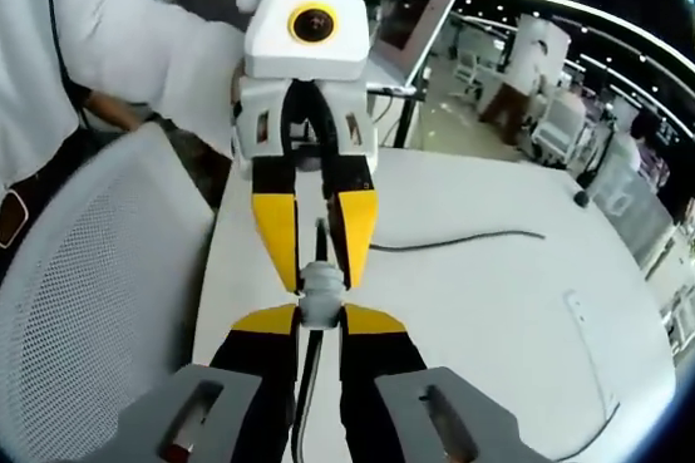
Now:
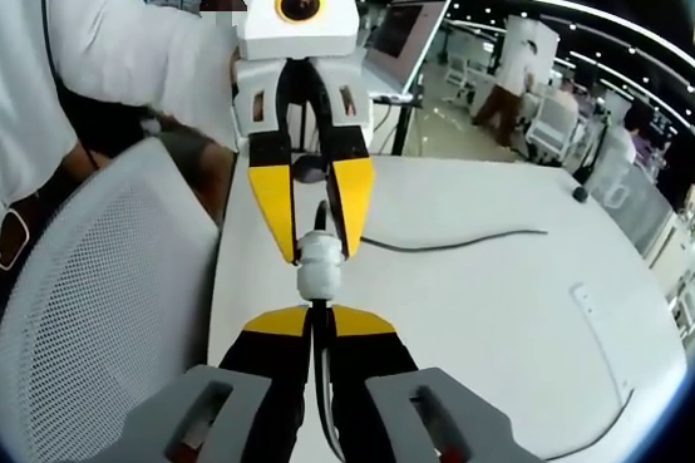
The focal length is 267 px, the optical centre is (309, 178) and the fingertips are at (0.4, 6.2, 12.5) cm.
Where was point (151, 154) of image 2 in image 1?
[149, 139]
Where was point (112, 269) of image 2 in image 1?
[106, 252]
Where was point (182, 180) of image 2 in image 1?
[179, 163]
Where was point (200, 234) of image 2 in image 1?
[194, 218]
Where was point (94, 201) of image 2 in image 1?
[91, 185]
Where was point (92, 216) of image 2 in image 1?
[88, 199]
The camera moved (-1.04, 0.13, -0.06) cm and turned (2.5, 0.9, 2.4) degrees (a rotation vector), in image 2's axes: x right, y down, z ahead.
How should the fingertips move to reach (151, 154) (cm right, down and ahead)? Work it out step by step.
Match in image 1: (149, 139)
Lens distortion: too large to triangulate
Estimated depth ≈ 26.1 cm
Right of the camera ≈ -17.8 cm
Down from the camera ≈ -2.7 cm
Offset = (right, down, depth) - fingertips = (-17.8, -2.7, 26.1) - (0.4, 6.2, 12.5) = (-18.2, -8.9, 13.6) cm
Between the fingers? no
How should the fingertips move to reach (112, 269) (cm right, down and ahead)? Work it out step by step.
Match in image 1: (106, 252)
Lens distortion: too large to triangulate
Estimated depth ≈ 18.5 cm
Right of the camera ≈ -18.1 cm
Down from the camera ≈ 8.3 cm
Offset = (right, down, depth) - fingertips = (-18.1, 8.3, 18.5) - (0.4, 6.2, 12.5) = (-18.5, 2.1, 6.0) cm
Between the fingers? no
